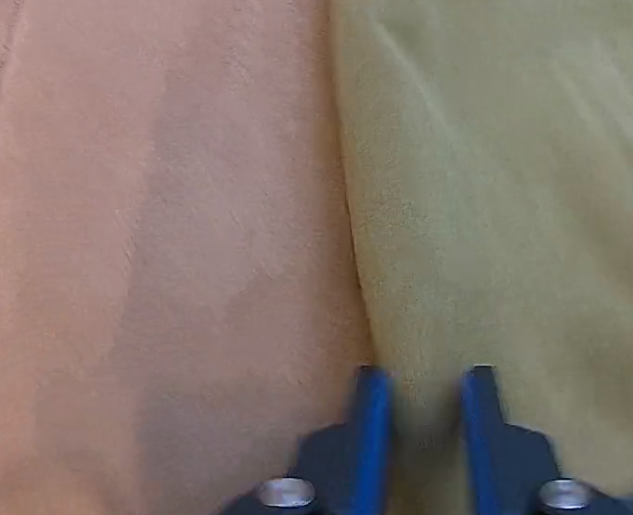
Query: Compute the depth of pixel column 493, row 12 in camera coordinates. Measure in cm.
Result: around 18.1 centimeters
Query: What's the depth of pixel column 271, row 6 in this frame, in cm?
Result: around 16.3 centimeters
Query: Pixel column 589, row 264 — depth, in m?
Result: around 0.173 meters
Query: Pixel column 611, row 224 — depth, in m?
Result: around 0.179 meters
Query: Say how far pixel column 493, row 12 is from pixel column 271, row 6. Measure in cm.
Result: around 7.9 centimeters
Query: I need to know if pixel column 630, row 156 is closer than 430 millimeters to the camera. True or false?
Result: true
